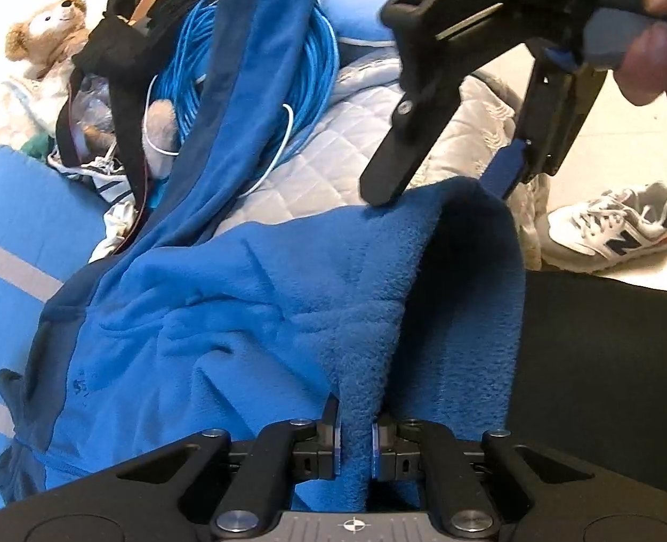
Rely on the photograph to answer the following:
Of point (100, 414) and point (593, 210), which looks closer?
point (100, 414)

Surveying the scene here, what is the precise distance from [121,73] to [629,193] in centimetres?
80.4

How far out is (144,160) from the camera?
1.823 ft

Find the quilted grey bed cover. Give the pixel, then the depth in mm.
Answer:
(314,167), 410 mm

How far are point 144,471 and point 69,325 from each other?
511mm

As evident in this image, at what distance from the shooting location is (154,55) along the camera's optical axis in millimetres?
493

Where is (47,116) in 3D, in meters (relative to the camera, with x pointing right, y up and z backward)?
(-0.535, 0.303, -0.561)

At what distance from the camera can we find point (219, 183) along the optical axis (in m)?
0.430

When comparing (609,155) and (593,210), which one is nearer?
(593,210)

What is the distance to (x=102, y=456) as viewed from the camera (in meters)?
0.319

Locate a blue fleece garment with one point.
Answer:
(228,294)

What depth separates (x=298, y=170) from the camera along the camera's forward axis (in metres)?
0.419

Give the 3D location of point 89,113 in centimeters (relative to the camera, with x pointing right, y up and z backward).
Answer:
(-40.5, 27.1, -53.5)

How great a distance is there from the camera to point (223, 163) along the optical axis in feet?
1.426

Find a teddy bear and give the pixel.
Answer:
(50, 28)

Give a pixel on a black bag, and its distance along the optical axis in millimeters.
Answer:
(117, 39), 545 millimeters

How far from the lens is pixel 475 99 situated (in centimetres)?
40.0

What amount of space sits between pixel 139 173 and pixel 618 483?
651 millimetres

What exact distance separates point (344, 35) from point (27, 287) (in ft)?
1.903

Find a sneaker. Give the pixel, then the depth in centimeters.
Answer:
[618, 225], 46.5 centimeters

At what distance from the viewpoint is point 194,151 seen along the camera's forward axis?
496mm

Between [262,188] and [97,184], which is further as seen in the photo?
[97,184]
